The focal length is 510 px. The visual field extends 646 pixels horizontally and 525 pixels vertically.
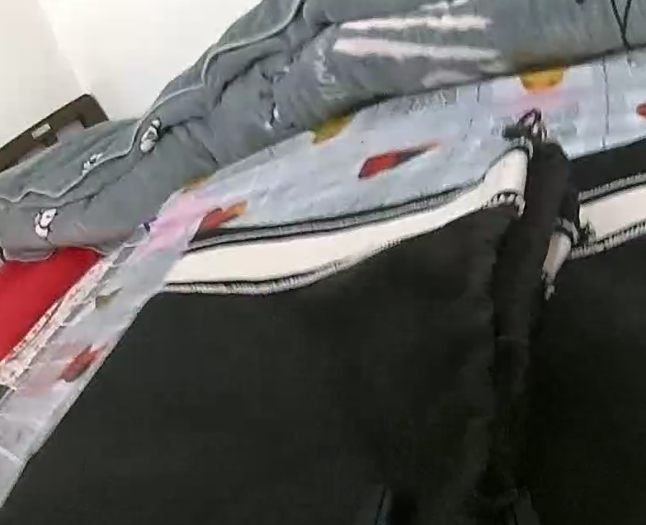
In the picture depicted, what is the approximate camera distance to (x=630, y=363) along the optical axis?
0.392 feet

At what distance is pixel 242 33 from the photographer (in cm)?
68.4

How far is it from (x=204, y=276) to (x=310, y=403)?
0.521 ft

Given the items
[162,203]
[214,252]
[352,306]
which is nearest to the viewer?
[352,306]

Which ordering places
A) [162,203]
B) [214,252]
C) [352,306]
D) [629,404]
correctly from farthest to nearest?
[162,203], [214,252], [352,306], [629,404]

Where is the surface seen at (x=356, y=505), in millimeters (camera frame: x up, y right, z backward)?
(-67, 7, -130)

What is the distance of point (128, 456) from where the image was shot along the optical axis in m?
0.207

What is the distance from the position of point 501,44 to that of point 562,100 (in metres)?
0.088

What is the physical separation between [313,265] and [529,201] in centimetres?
11.1

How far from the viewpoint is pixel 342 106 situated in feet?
1.901

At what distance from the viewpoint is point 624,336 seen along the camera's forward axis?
0.127 metres

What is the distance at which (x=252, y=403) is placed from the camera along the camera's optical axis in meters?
0.192

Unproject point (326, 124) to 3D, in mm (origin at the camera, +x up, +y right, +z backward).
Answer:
(166, -2, -600)

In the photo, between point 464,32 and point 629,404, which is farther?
point 464,32

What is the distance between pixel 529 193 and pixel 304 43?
53.9cm

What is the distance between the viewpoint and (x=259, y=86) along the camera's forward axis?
0.666 metres

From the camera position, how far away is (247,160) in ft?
2.218

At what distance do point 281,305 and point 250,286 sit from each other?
0.040 metres

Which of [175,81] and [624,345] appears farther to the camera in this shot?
[175,81]

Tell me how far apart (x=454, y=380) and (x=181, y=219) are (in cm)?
58.7

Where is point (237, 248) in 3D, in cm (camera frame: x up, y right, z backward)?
(1.0, -5.3, -31.5)

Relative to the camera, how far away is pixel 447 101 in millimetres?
481

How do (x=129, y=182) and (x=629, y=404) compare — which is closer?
(x=629, y=404)
